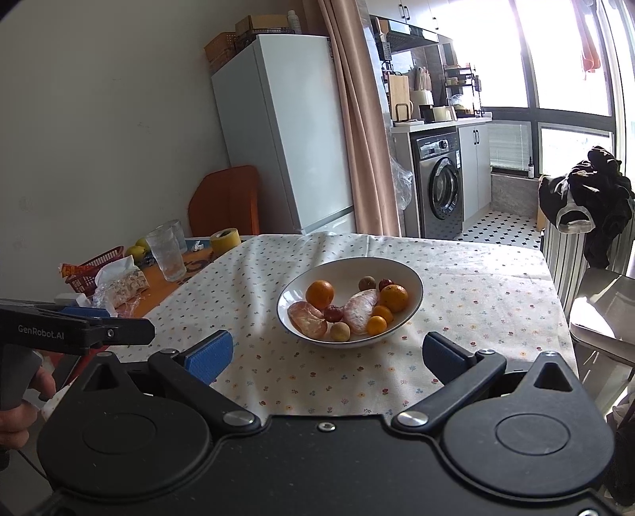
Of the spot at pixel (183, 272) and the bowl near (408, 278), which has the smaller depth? the bowl near (408, 278)
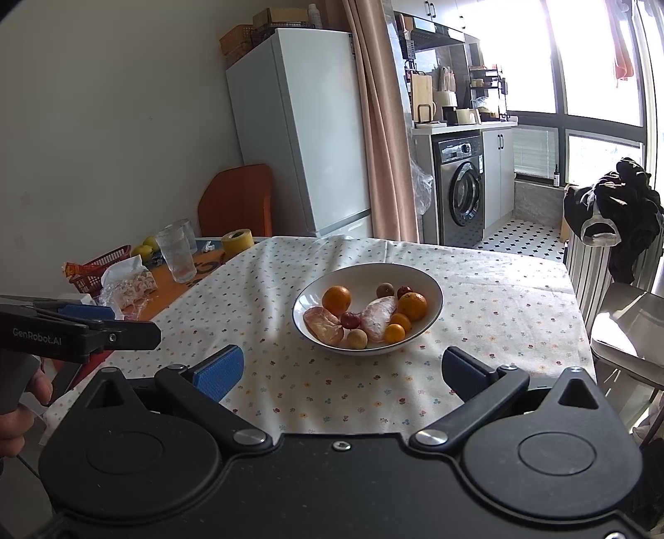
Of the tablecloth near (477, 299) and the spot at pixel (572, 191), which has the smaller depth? the tablecloth near (477, 299)
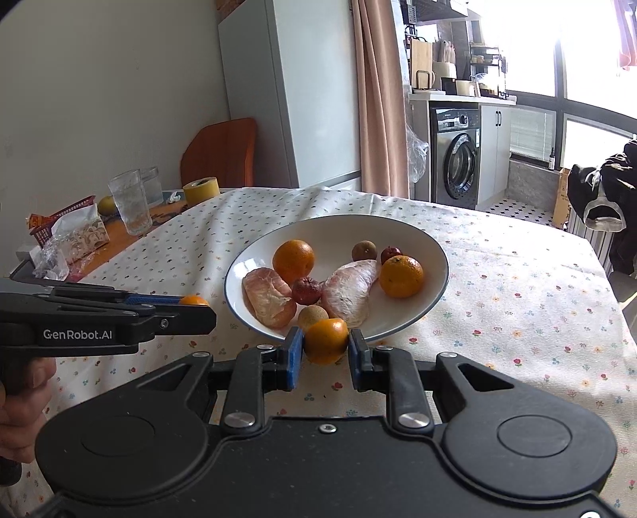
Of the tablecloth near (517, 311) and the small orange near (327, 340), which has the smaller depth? the small orange
